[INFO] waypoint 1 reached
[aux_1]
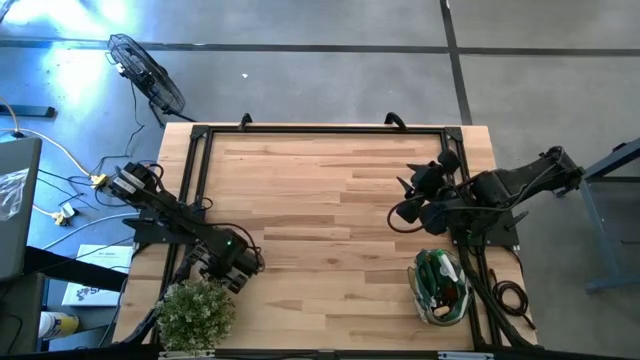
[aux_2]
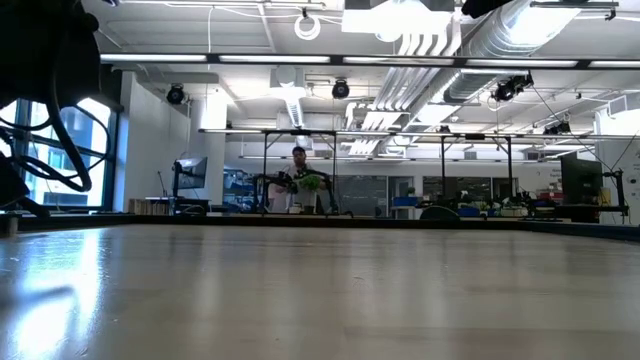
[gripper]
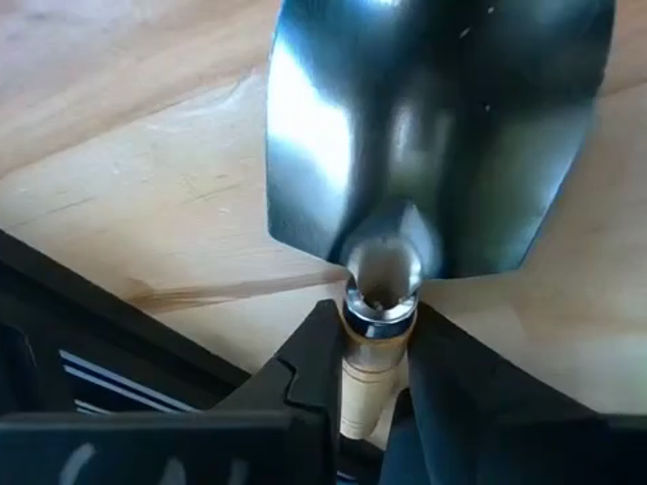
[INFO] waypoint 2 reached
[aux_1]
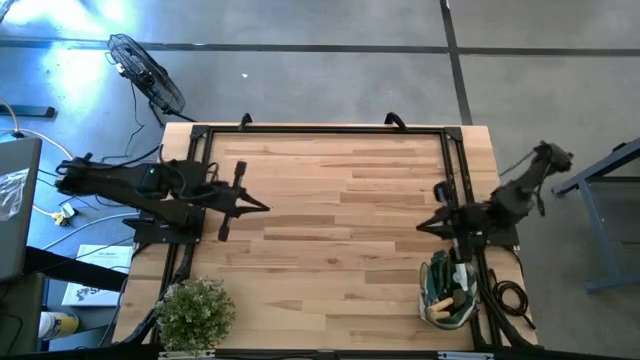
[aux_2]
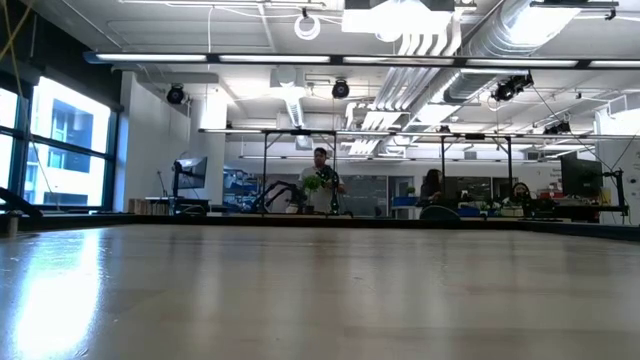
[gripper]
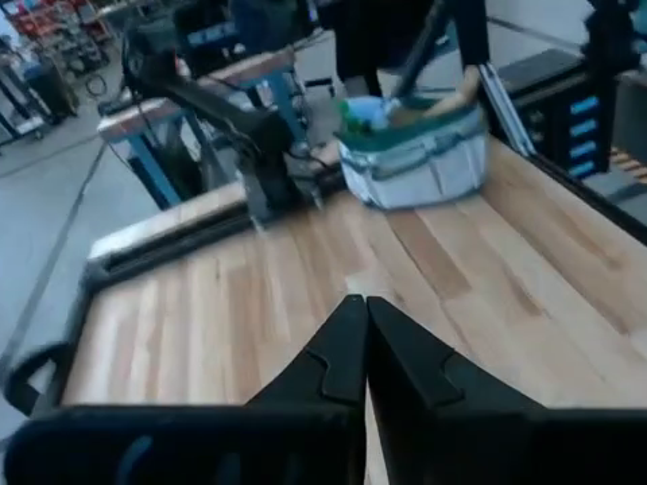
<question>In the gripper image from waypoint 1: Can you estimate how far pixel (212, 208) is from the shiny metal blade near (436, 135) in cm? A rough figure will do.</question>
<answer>About 4 cm.</answer>
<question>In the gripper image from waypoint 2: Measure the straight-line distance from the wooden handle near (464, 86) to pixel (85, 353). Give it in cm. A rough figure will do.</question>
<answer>It comes to 67 cm.</answer>
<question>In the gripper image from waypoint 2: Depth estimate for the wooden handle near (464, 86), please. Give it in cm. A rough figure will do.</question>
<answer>The depth is 59 cm.</answer>
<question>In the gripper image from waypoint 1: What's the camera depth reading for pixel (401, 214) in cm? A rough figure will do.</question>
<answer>Roughly 7 cm from the viewpoint.</answer>
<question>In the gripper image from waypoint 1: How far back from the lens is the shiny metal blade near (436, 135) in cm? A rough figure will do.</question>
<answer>The camera is 6 cm from the shiny metal blade near (436, 135).</answer>
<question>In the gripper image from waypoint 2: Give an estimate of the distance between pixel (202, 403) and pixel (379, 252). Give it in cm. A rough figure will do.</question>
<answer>~30 cm</answer>
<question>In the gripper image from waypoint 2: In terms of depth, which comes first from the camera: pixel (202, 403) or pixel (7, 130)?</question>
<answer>Pixel (202, 403), it seems.</answer>
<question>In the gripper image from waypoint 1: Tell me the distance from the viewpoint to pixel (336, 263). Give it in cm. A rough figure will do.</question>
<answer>About 8 cm from the camera.</answer>
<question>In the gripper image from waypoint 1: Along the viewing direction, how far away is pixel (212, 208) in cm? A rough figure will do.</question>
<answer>It's 8 cm away.</answer>
